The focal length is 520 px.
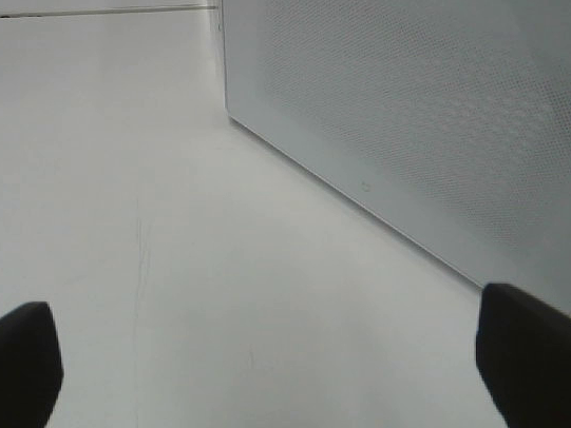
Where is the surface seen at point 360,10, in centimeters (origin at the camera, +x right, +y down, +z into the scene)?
(5.0, -13.7, 34.9)

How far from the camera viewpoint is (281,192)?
490 millimetres

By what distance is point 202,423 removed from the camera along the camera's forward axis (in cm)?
35.4

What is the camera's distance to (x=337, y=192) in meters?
0.494

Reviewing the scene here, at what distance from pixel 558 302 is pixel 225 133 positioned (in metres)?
0.335

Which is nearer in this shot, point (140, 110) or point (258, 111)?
point (258, 111)

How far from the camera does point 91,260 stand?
1.413ft

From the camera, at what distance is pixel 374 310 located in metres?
0.416

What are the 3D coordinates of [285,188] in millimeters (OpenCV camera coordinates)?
(0, -25, 494)

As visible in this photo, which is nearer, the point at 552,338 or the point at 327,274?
the point at 552,338

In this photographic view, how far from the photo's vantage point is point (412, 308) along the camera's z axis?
1.377 ft

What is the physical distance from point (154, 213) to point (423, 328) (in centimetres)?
24.8

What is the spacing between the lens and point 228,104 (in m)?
0.530

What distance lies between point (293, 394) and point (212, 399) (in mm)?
57

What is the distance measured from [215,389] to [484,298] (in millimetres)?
285

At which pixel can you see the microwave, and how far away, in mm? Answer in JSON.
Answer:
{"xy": [433, 111], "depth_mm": 354}

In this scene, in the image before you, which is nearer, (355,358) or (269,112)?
(355,358)

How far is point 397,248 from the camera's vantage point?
1.494 ft
